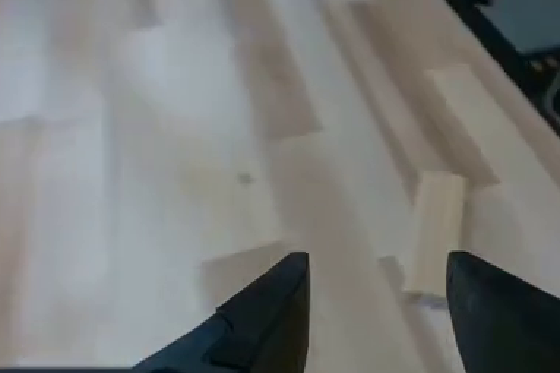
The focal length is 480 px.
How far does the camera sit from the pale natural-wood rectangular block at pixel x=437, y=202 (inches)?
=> Looks like 10.0 in.
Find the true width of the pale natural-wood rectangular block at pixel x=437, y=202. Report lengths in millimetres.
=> 24 mm or so.
